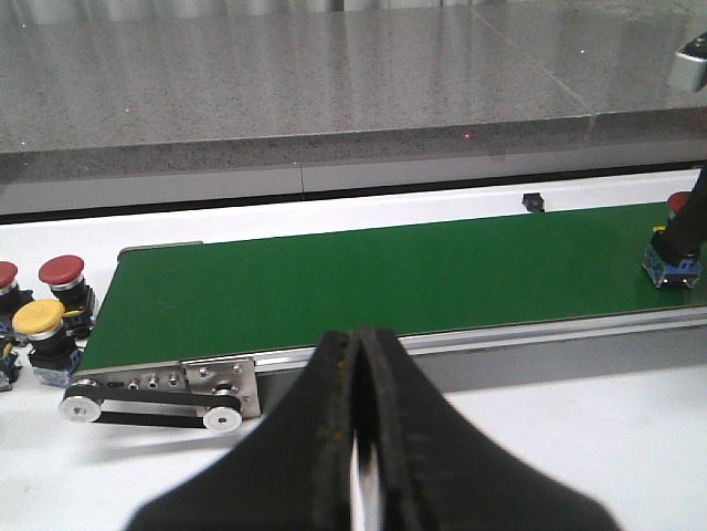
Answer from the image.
Prompt: To centre the yellow button at x=42, y=314 in a zoomed-in view, which direction should the image itself be dragged, left or right?
(A) left (B) right
Response: B

Prompt: If this image were displayed normally, would the red button at x=62, y=270 show up on the right or left half?
(A) left (B) right
Response: A

Prompt: After a pan to centre the red button at x=62, y=270 that goes twice as far as needed, on which side of centre does the red button at x=62, y=270 end up, right or left?
(A) left (B) right
Response: B

